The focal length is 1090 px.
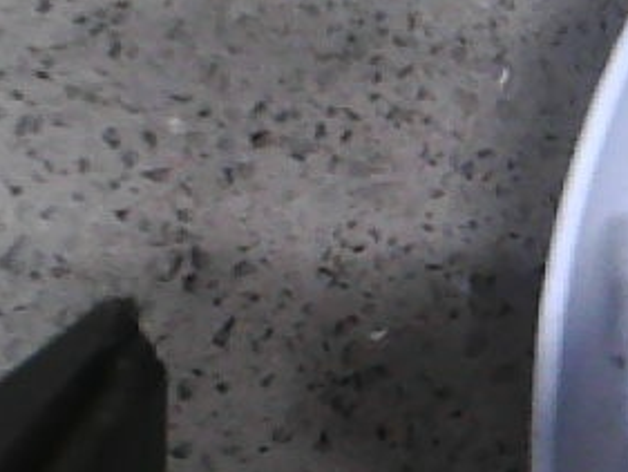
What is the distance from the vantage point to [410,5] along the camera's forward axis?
158 mm

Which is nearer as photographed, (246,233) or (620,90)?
(620,90)

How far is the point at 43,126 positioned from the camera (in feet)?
0.51

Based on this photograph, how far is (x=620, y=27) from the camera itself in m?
0.16

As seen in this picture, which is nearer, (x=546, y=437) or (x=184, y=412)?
(x=546, y=437)

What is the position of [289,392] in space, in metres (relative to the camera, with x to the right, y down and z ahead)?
(-0.003, 0.021, 0.154)

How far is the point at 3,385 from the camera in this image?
0.310ft

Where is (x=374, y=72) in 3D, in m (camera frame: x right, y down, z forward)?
(0.009, -0.024, 0.157)

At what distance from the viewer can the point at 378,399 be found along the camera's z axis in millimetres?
154

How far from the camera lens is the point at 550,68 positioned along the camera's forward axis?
0.16m

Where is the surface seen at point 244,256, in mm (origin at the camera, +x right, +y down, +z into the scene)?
(-10, 3, 155)

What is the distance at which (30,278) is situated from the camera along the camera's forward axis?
0.508ft

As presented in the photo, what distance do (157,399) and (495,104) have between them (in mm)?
69

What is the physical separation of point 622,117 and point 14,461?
7.8cm

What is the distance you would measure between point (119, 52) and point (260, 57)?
20 millimetres

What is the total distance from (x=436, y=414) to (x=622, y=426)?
0.03 metres

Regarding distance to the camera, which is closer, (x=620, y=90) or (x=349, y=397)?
(x=620, y=90)

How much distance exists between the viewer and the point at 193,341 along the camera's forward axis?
0.15 m

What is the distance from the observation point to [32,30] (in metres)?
0.16

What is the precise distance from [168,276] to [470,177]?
4.4cm
